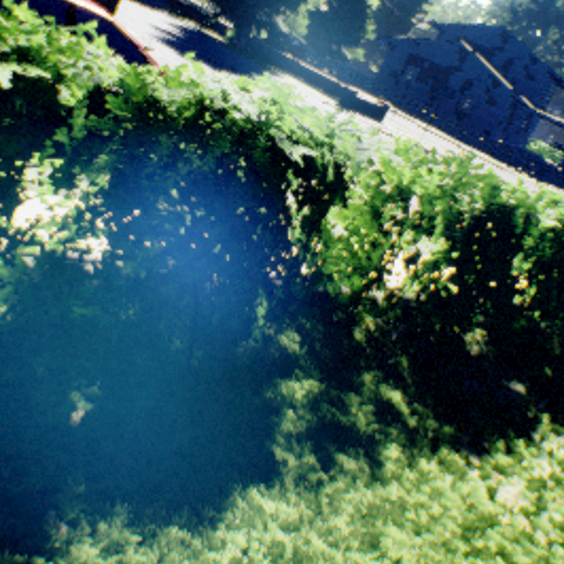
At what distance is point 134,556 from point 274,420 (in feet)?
5.17

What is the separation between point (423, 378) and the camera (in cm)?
650

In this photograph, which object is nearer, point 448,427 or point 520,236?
point 448,427

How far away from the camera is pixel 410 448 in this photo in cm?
519

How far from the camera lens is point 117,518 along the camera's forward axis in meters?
3.34

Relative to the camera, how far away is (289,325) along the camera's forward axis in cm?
618

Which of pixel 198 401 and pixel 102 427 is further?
pixel 198 401

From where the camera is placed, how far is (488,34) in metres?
58.6

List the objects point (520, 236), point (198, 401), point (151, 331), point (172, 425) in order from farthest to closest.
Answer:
point (520, 236) > point (151, 331) > point (198, 401) > point (172, 425)

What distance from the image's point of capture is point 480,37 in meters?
59.0

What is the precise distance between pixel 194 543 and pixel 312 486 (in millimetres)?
1024

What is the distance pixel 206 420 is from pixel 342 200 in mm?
1875

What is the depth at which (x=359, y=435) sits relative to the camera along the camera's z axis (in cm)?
501

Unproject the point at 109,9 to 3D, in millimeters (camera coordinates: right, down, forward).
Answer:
(-5413, -8511, 19739)

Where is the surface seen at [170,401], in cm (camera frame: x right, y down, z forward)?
(-68, 67, 433)

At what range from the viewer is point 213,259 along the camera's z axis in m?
4.61

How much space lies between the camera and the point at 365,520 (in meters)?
4.30

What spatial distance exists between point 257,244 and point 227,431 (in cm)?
139

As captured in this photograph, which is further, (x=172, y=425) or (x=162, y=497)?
(x=172, y=425)

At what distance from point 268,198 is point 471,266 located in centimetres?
303

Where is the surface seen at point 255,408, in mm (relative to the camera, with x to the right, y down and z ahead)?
(-183, 771, 4737)

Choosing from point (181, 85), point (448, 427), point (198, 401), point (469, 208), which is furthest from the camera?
point (469, 208)

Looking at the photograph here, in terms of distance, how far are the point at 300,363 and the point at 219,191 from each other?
168 cm
